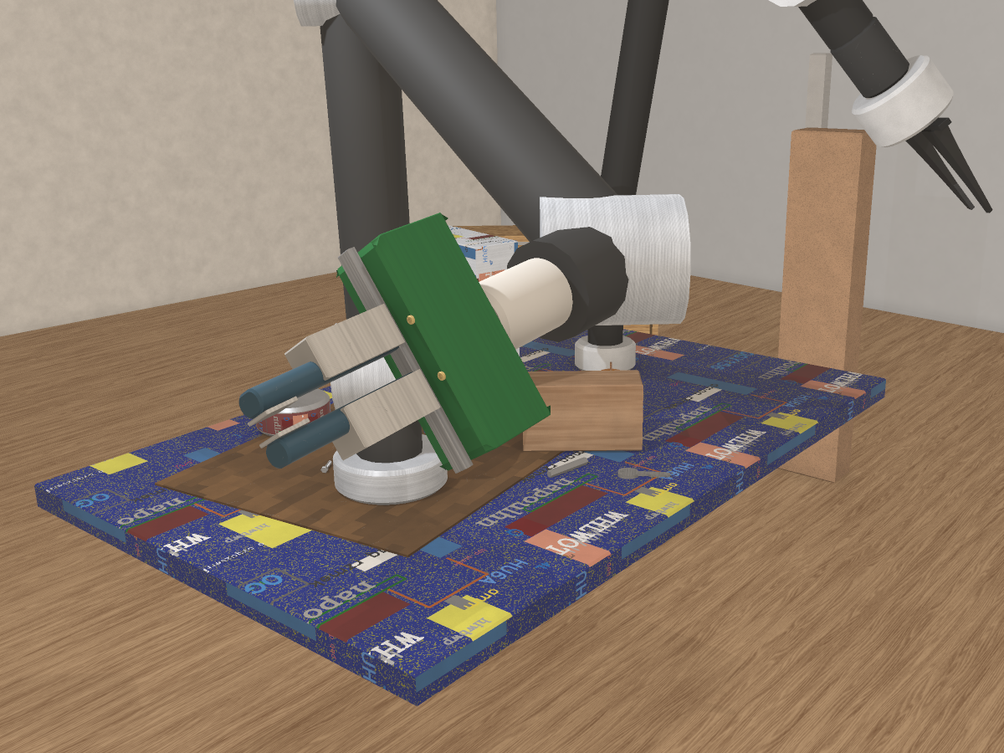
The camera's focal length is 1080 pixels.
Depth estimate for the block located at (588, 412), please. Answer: 1.13 m
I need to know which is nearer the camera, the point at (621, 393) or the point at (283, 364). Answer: the point at (621, 393)
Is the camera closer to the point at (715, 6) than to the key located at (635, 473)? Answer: no
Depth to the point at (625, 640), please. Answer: 2.04 m
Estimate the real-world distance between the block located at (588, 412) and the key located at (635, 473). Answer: 0.09 m
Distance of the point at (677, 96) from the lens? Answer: 4.81 m
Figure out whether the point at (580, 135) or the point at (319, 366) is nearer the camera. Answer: the point at (319, 366)
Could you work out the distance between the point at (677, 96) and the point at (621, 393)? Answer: 3.96 m
